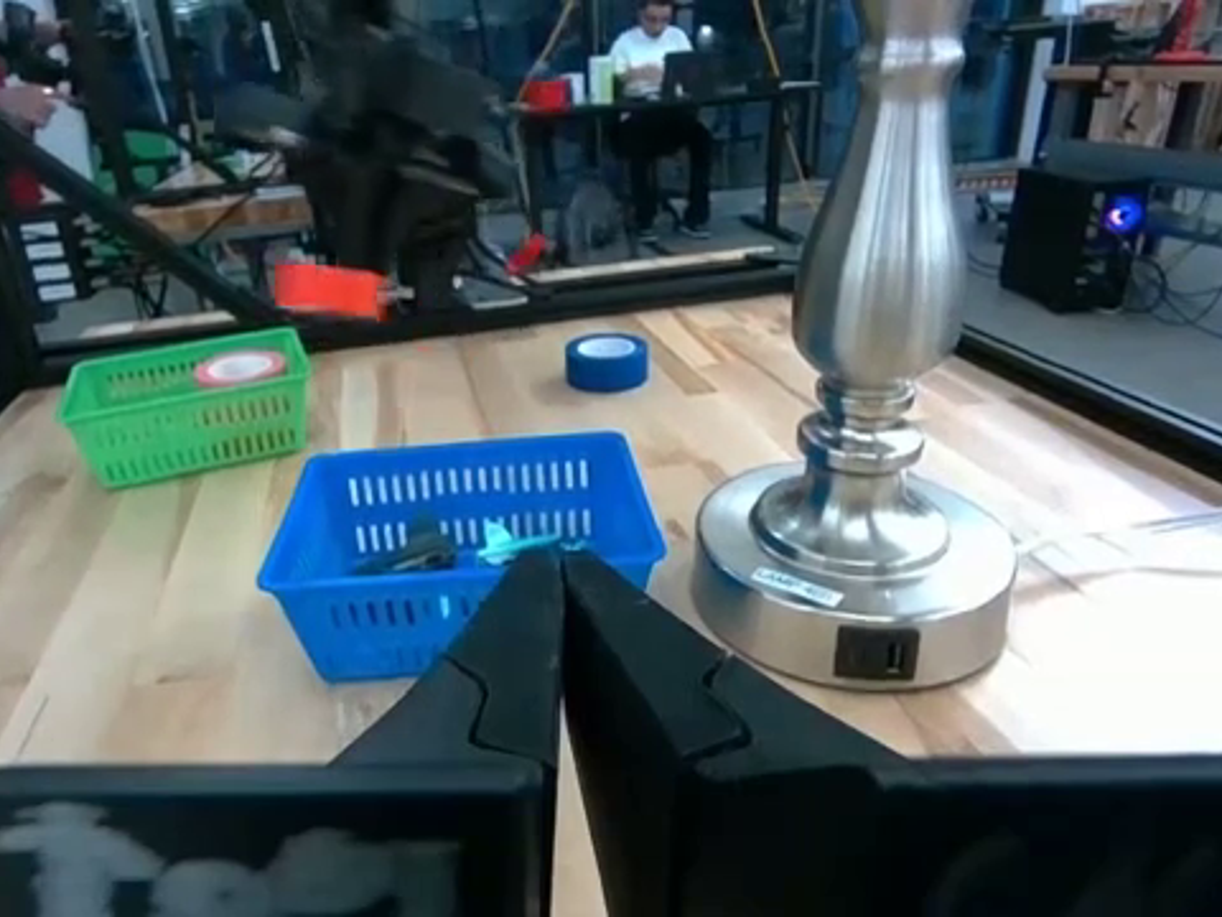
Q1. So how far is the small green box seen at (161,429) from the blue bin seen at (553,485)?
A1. Approx. 0.255 meters

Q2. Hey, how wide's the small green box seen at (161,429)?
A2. Approx. 0.142 meters

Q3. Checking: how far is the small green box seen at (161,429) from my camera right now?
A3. Approx. 0.505 meters

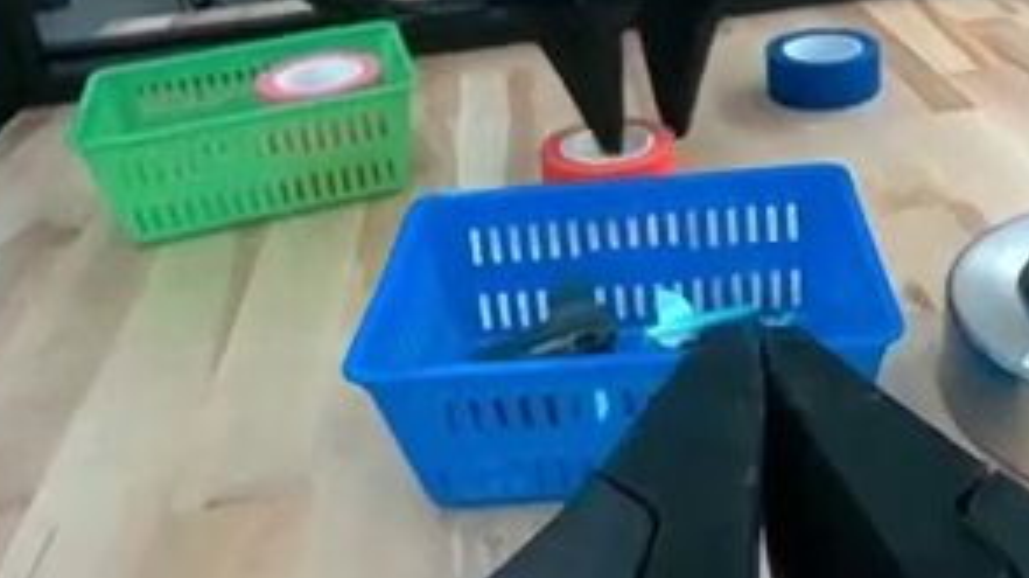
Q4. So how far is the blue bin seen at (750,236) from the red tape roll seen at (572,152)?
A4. Approx. 0.143 meters

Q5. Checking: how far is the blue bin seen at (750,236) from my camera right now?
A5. Approx. 0.407 meters

